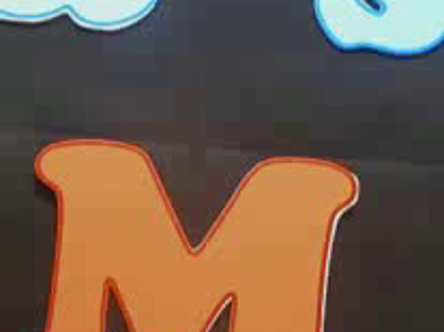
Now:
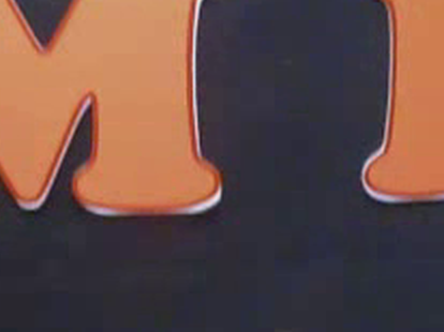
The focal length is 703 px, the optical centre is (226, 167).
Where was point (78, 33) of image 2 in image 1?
[226, 239]
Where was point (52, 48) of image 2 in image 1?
[201, 250]
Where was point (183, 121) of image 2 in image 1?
[311, 323]
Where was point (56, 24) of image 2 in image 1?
[207, 229]
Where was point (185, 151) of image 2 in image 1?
out of view
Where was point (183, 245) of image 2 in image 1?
out of view
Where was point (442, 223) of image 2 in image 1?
out of view
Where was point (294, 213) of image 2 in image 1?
out of view
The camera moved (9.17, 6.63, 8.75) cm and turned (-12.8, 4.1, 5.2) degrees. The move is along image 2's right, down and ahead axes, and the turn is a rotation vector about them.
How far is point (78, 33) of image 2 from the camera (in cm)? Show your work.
Match in image 1: (226, 239)
Lens distortion: too large to triangulate
Depth by eye ~ 69.7 cm
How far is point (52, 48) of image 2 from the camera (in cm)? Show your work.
Match in image 1: (201, 250)
Lens distortion: too large to triangulate
Depth by eye ~ 69.8 cm
